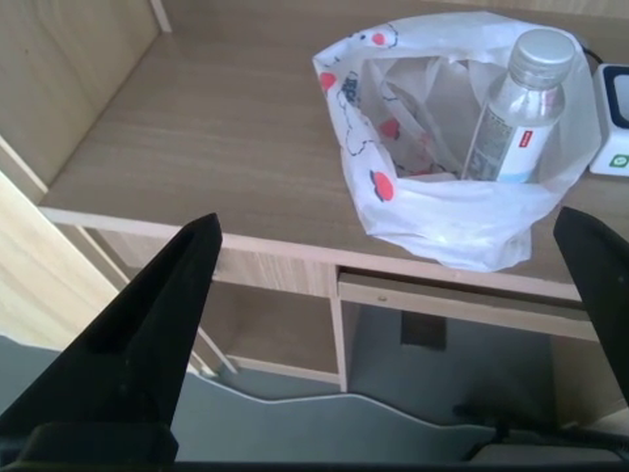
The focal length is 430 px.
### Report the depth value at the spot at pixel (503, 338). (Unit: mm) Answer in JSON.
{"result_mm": 1085}

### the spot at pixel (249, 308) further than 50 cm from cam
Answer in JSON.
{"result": true}

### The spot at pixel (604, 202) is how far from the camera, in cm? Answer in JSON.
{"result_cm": 44.4}

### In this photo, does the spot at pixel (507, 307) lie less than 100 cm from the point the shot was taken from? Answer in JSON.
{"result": true}

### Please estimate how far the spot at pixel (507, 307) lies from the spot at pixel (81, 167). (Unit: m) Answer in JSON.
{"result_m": 0.517}

